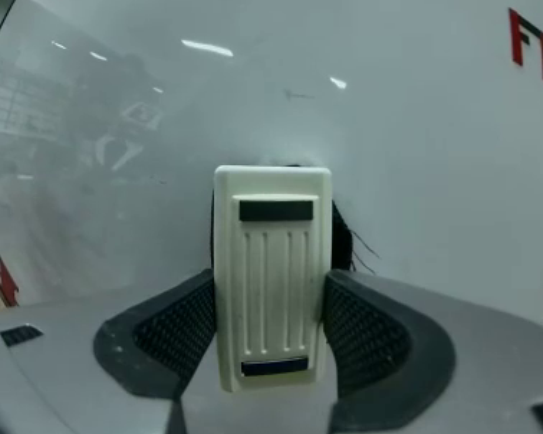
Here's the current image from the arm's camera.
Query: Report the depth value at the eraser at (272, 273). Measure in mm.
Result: 99 millimeters
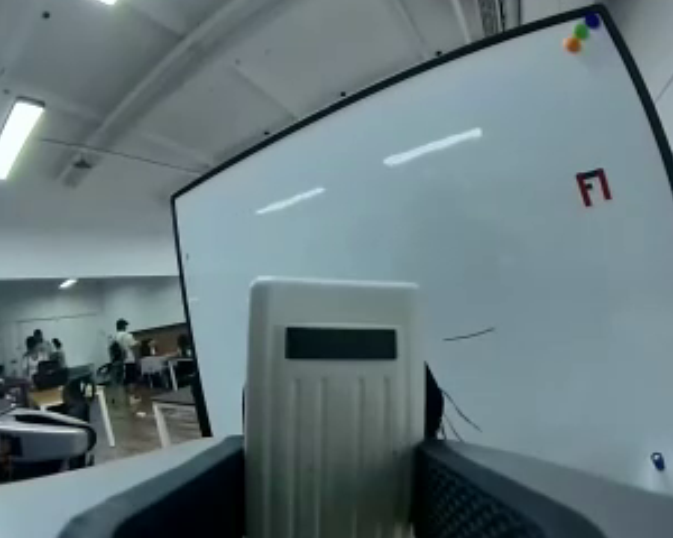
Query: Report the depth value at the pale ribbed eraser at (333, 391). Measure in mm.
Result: 91 millimeters
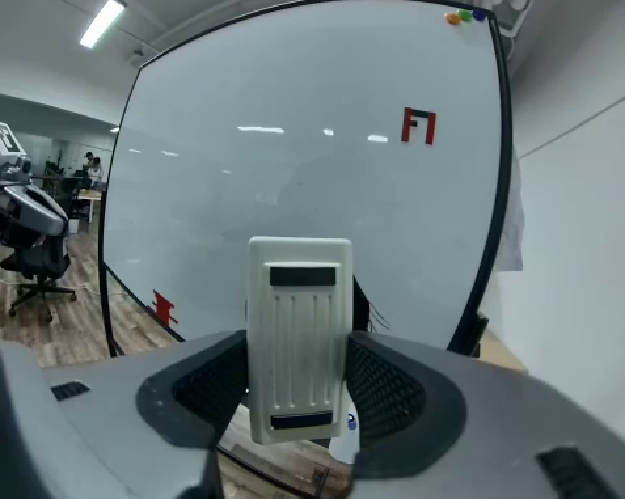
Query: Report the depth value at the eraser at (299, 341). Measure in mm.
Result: 92 millimeters
